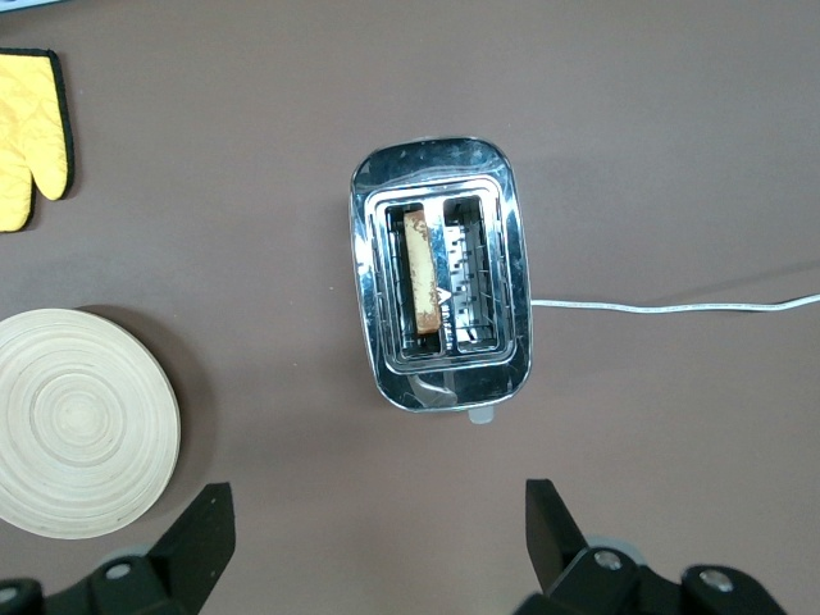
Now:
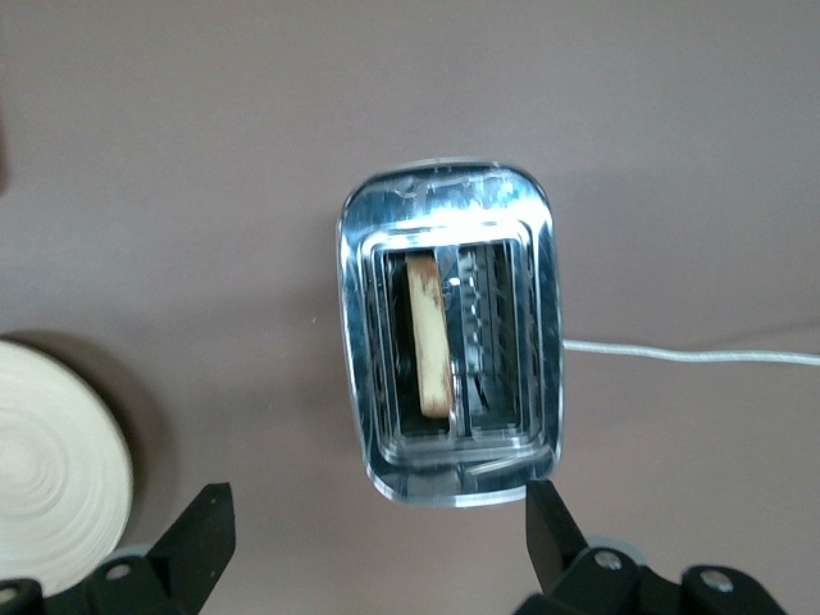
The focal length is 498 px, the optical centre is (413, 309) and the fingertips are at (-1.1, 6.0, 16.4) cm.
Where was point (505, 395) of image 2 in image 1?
[488, 331]
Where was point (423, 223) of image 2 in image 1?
[414, 183]
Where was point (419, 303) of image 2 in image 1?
[411, 237]
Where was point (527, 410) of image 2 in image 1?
[502, 330]
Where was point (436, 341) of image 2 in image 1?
[425, 265]
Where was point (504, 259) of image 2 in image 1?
[480, 216]
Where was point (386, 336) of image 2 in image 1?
[389, 275]
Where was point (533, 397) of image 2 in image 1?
[506, 318]
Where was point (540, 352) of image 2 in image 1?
[509, 282]
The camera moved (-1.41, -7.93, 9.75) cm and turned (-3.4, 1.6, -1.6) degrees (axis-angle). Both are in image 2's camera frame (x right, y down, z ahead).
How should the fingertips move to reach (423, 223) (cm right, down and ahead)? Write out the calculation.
Match in image 1: (414, 183)
Lens distortion: small
With the camera's turn undone = (414, 183) rotated by (3.4, -1.6, 1.6) degrees = (404, 151)
Shift in y = 151 − 223 = -72 px
Pixels from centre = 151 − 309 = -158 px
Depth = (focal length × move down − pixels from centre × move ahead) ÷ shift = (498 × (-7.93) − (-158) × 9.75) ÷ (-72) = (-3949.14 − (-1540.5)) ÷ (-72) = -2408.64 ÷ (-72) = 33.5 cm
Right of the camera = (x − centre x) × depth ÷ focal length = (423 − 413) × 33.5 ÷ 498 = 0.7 cm
Down from the camera = (y − centre y) × depth ÷ focal length = (223 − 309) × 33.5 ÷ 498 = -5.8 cm
From the fingertips = (right, down, depth) − fingertips = (0.7, -5.8, 33.5) − (-1.1, 6.0, 16.4) = (1.8, -11.8, 17.1) cm
Between the fingers? no
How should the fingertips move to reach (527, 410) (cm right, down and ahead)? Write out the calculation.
Match in image 1: (502, 330)
Lens distortion: small
With the camera's turn undone = (502, 330) rotated by (3.4, -1.6, 1.6) degrees = (487, 303)
Shift in y = 303 − 410 = -107 px
Pixels from centre = 303 − 309 = -6 px
Depth = (focal length × move down − pixels from centre × move ahead) ÷ shift = (498 × (-7.93) − (-6) × 9.75) ÷ (-107) = (-3949.14 − (-58.5)) ÷ (-107) = -3890.64 ÷ (-107) = 36.4 cm
Right of the camera = (x − centre x) × depth ÷ focal length = (527 − 413) × 36.4 ÷ 498 = 8.3 cm
Down from the camera = (y − centre y) × depth ÷ focal length = (410 − 309) × 36.4 ÷ 498 = 7.4 cm
From the fingertips = (right, down, depth) − fingertips = (8.3, 7.4, 36.4) − (-1.1, 6.0, 16.4) = (9.4, 1.4, 20.0) cm
Between the fingers? no
